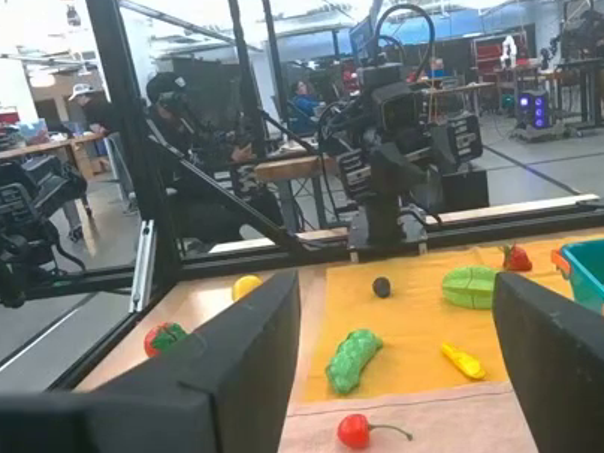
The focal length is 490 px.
Q1. Check whether the distance from the camera to the spot at pixel (550,121) exceeds 70 inches.
(A) No (B) Yes
A1. (B)

Q2. ok so the spot at pixel (509,317) and the spot at pixel (515,79), which one is further away from the camera in this shot
(A) the spot at pixel (515,79) (B) the spot at pixel (509,317)
A2. (A)

Q3. Could you estimate how far the spot at pixel (2,253) is from the camera?
(A) 6.8 inches (B) 31.9 inches (C) 14.7 inches
A3. (B)

Q4. How far back from the lens is the spot at pixel (168,320)?
(A) 5.0 inches (B) 8.7 inches (C) 15.2 inches (D) 26.4 inches
A4. (D)

Q5. Range to the spot at pixel (227,437)?
(A) 6.4 inches (B) 2.5 inches (C) 4.0 inches
A5. (B)

Q6. The spot at pixel (550,121) to the spot at pixel (364,349), how far?
(A) 189.9 inches (B) 525.1 inches (C) 114.2 inches (D) 315.7 inches
A6. (A)

Q7. For this image, determine the depth of the spot at pixel (364,349).
(A) 2.7 inches (B) 18.3 inches (C) 9.7 inches (D) 5.1 inches
A7. (B)

